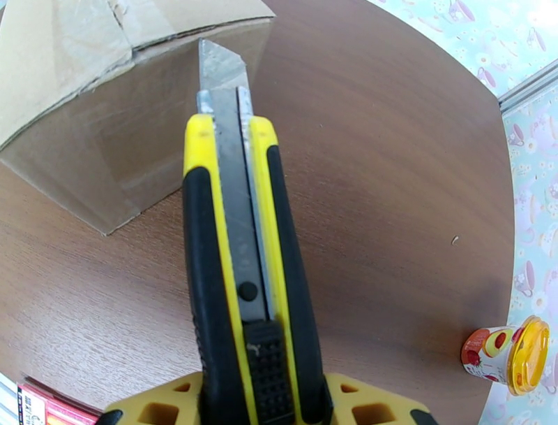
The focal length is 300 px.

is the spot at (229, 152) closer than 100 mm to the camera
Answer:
Yes
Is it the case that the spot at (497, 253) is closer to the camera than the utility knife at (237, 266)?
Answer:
No
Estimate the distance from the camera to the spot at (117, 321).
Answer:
208 mm
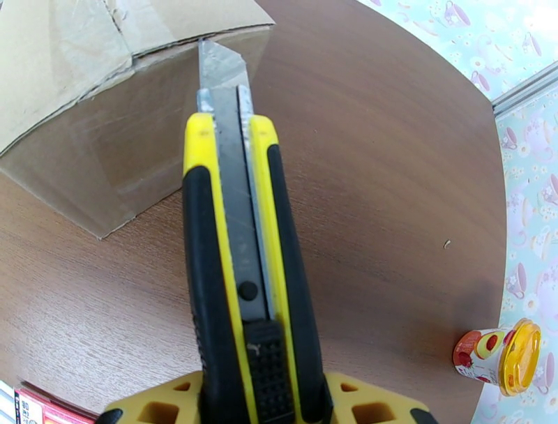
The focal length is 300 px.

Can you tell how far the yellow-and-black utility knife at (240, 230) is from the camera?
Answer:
77 mm
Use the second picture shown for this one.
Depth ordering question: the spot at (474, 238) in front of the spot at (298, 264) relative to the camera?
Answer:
No
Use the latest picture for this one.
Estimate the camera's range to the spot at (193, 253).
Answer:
71 mm
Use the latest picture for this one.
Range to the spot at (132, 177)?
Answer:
158 mm
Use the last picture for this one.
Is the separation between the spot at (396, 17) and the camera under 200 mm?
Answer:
No
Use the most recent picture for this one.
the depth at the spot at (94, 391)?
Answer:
189 mm
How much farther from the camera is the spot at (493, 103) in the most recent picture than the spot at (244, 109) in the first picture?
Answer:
392 mm
